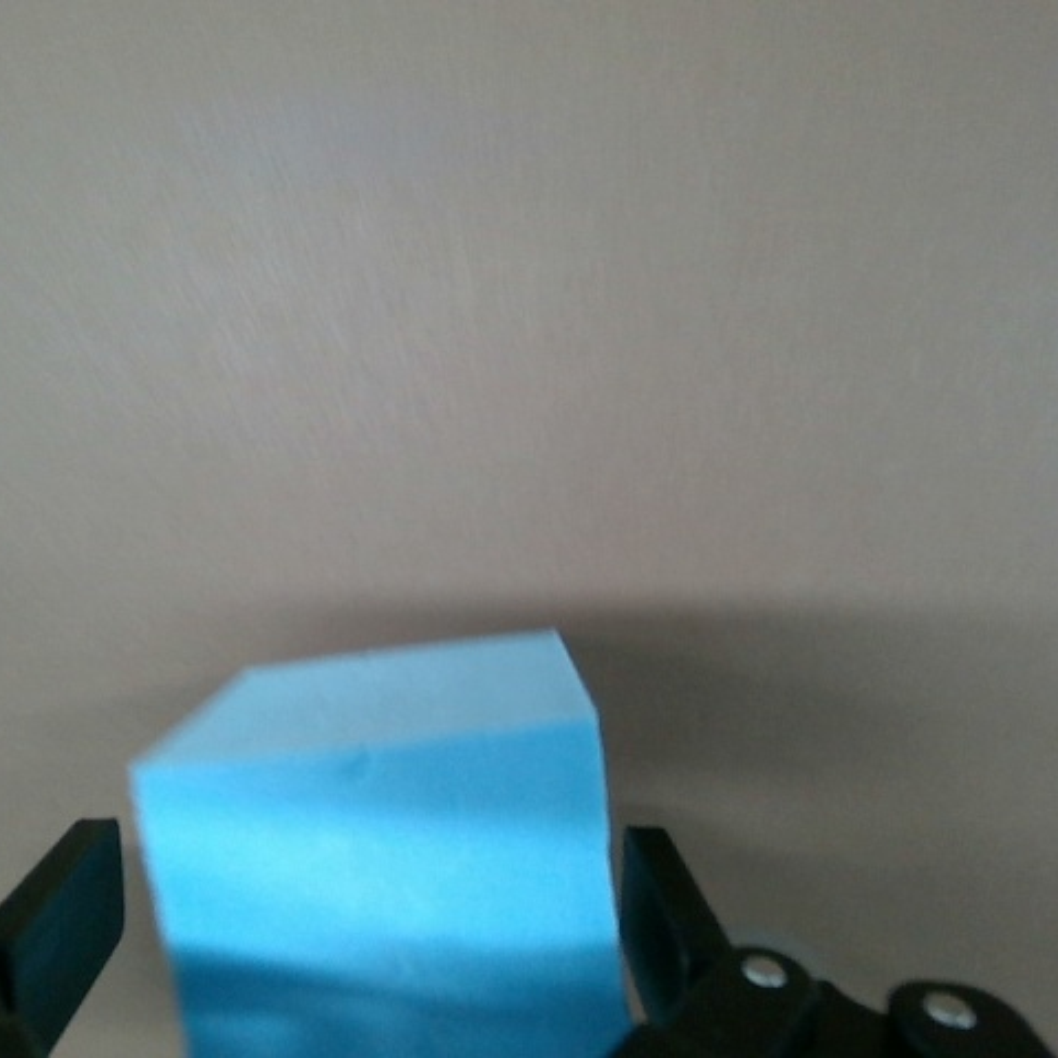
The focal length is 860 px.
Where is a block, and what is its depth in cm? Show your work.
Position in the image: (378, 827)
Edge pixels: (153, 890), (606, 839)
Apparent size = sqrt((606 - 153)^2 + (890 - 839)^2) = 456 px
Actual size ≈ 5.8 cm
Distance = focal length * actual size / apparent size = 860 * 5.8 / 456 = 10.9 cm
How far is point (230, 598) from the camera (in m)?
0.17
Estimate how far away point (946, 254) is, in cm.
15.5
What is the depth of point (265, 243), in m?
0.16
